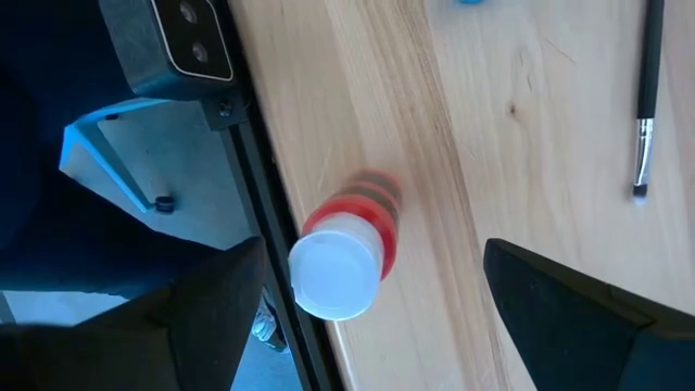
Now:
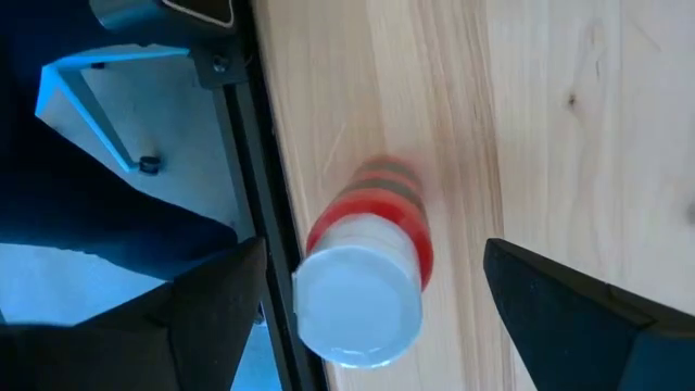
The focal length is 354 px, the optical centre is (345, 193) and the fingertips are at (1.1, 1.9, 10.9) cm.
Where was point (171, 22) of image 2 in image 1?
[185, 84]
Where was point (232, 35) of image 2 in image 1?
[233, 86]
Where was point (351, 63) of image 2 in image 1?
[330, 98]
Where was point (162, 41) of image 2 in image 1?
[176, 98]
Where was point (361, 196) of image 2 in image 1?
[341, 200]
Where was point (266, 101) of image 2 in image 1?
[265, 135]
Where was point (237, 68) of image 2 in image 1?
[239, 111]
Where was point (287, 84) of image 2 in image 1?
[280, 118]
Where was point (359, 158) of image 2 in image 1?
[345, 174]
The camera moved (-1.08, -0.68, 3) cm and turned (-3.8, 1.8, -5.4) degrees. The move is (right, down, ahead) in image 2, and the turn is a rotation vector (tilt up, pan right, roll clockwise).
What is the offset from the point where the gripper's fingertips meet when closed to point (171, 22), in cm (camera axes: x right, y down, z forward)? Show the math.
In image 1: (185, 84)
Lens distortion: small
Corrected for the turn = (185, 84) rotated by (3.8, -1.8, 5.4) degrees = (180, 40)
Parallax in y = 40 - 22 = 18 px
Pixels from centre = 40 - 193 = -153 px
Depth = (focal length × move down - pixels from centre × move ahead) / parallax = (354 × (-0.68) - (-153) × 3) / 18 = (-240.72 - (-459)) / 18 = 218.28 / 18 = 12.1 cm
Right of the camera = (x - centre x) × depth / focal length = (171 - 345) × 12.1 / 354 = -5.9 cm
Down from the camera = (y - centre y) × depth / focal length = (22 - 193) × 12.1 / 354 = -5.8 cm
Offset = (right, down, depth) - fingertips = (-5.9, -5.8, 12.1) - (1.1, 1.9, 10.9) = (-7.0, -7.7, 1.2) cm
Between the fingers? no
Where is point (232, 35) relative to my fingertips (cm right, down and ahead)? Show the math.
In image 1: (233, 86)
Lens distortion: small
Corrected for the turn = (233, 86) rotated by (3.8, -1.8, 5.4) degrees = (230, 48)
Parallax in y = 48 - 35 = 13 px
Pixels from centre = 48 - 193 = -145 px
Depth = (focal length × move down - pixels from centre × move ahead) / parallax = (354 × (-0.68) - (-145) × 3) / 13 = (-240.72 - (-435)) / 13 = 194.28 / 13 = 14.9 cm
Right of the camera = (x - centre x) × depth / focal length = (232 - 345) × 14.9 / 354 = -4.8 cm
Down from the camera = (y - centre y) × depth / focal length = (35 - 193) × 14.9 / 354 = -6.7 cm
Offset = (right, down, depth) - fingertips = (-4.8, -6.7, 14.9) - (1.1, 1.9, 10.9) = (-5.9, -8.6, 4.0) cm
Between the fingers? no
